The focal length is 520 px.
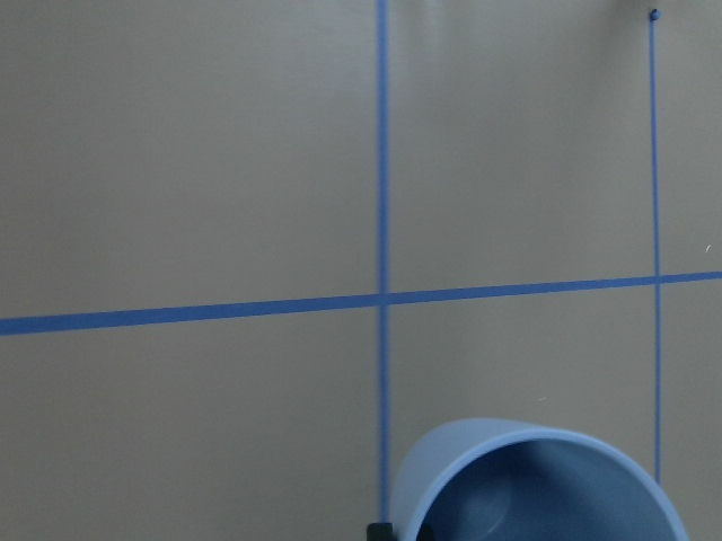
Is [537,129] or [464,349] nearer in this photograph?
[464,349]

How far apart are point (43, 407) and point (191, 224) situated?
0.148m

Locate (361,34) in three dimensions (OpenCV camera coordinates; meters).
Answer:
(0.000, -0.193, 0.424)

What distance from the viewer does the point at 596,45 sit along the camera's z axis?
560mm

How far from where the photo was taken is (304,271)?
40.8 cm

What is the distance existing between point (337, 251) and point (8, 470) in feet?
0.859

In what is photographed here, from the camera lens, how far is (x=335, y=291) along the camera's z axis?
421mm

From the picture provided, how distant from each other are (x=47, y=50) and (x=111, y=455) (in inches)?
10.32

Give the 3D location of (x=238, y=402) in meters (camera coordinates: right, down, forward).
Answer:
(-0.091, 0.096, 0.387)

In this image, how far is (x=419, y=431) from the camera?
0.467m

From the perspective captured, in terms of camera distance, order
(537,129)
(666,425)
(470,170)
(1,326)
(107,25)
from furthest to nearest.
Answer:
(666,425) → (537,129) → (470,170) → (107,25) → (1,326)

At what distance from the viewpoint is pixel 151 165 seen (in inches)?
13.89

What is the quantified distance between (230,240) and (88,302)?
0.331ft

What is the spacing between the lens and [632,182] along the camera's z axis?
1.954 feet

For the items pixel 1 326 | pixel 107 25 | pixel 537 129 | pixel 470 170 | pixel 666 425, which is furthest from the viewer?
pixel 666 425

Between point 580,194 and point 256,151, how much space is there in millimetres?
352

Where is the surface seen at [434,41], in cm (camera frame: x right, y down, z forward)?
(6.4, -20.4, 45.9)

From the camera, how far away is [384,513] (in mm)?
451

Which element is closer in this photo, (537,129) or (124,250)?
(124,250)

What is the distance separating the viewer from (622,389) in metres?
0.599

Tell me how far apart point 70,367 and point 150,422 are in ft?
0.208

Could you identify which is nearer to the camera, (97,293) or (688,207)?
(97,293)

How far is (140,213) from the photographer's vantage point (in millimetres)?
351
